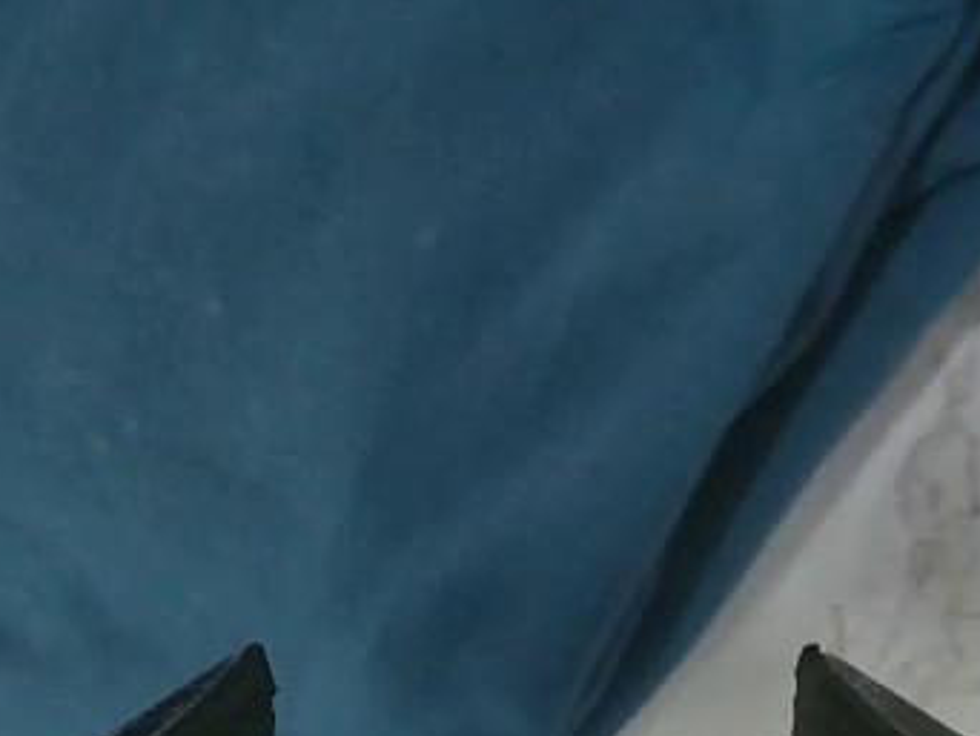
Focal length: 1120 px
Aligning the TCP with the blue cloth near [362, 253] requires a shift to the left.
